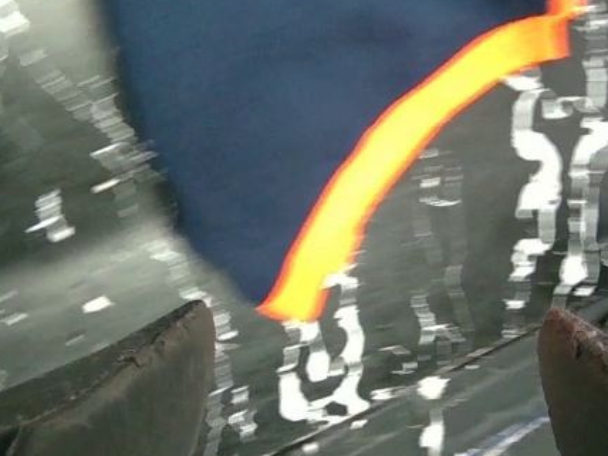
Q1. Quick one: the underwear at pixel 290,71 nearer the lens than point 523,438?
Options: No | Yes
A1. Yes

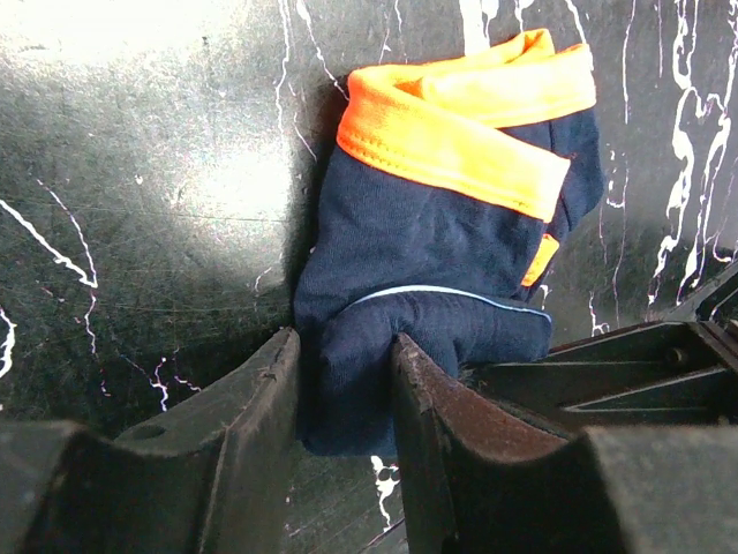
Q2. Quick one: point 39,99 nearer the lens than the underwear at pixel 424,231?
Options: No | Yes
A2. Yes

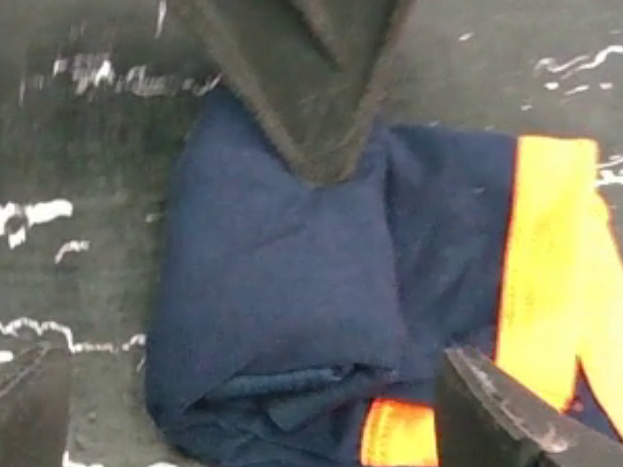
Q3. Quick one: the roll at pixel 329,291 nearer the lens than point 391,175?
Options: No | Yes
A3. Yes

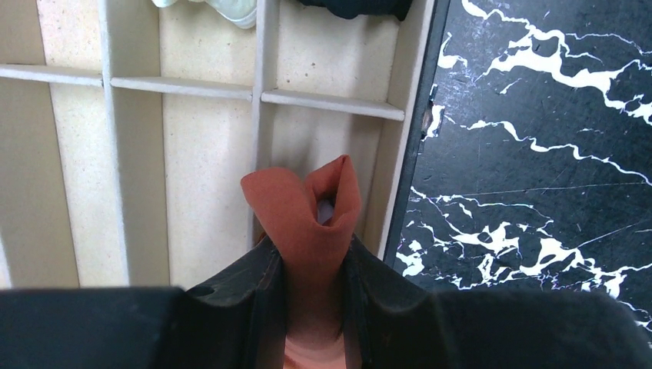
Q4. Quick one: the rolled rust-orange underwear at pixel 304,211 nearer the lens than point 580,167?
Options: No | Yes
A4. Yes

